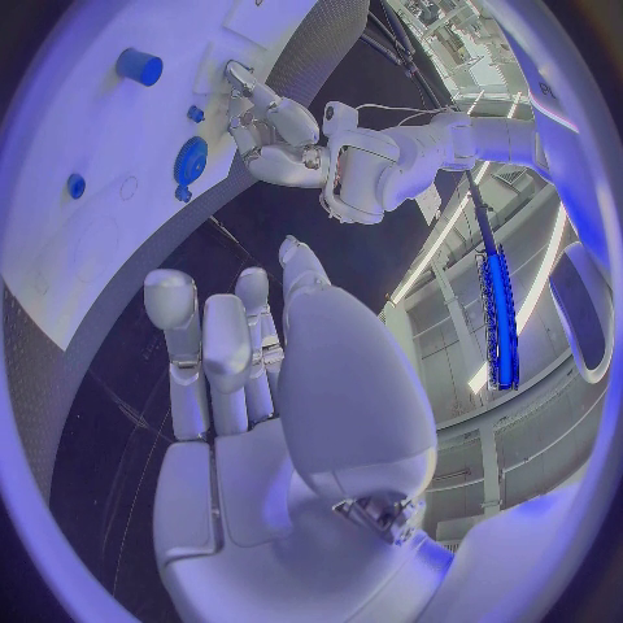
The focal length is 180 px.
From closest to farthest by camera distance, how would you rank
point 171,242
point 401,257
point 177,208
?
point 177,208 → point 171,242 → point 401,257

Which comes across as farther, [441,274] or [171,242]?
[441,274]

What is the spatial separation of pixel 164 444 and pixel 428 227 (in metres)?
1.818

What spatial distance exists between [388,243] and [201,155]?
1.151m

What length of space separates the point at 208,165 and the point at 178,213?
8.7 centimetres

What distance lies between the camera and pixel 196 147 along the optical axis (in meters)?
0.169

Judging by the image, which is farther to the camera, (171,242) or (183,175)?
(171,242)

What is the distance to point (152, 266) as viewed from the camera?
0.248 m

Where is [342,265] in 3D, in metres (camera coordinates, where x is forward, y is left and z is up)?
(1.135, -0.243, 0.243)

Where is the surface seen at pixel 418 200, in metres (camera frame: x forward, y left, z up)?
(0.919, -0.739, 0.578)

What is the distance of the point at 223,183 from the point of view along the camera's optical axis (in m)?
0.358

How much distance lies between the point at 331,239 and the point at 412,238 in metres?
0.586

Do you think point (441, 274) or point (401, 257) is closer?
point (401, 257)

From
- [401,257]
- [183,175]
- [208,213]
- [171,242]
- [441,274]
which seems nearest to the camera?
[183,175]

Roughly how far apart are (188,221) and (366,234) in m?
1.005

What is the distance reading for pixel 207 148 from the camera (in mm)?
192

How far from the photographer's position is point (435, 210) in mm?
983

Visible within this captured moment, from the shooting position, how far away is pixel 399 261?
3.729 ft

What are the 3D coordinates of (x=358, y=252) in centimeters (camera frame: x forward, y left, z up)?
(109.6, -35.1, 30.8)

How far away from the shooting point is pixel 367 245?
1079mm

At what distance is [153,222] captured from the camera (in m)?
0.188

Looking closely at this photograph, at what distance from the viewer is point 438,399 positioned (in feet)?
7.408

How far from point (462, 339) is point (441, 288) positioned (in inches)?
28.21
